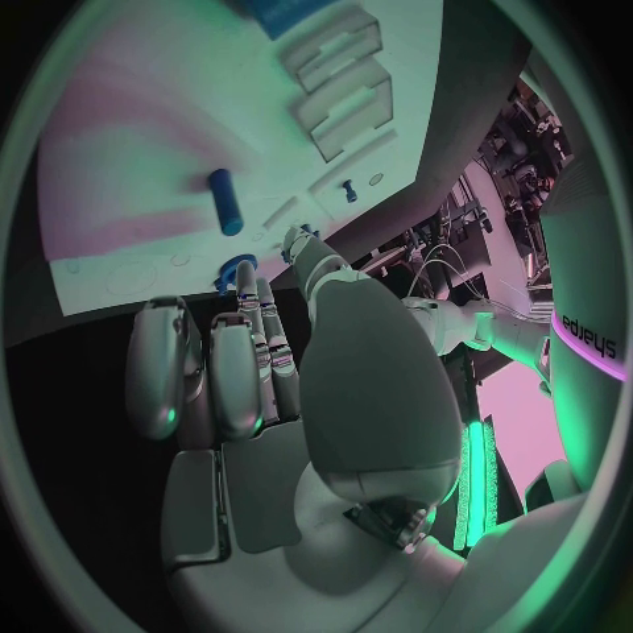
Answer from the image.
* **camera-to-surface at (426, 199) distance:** 0.389 meters
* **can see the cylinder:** Yes
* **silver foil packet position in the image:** Not in frame
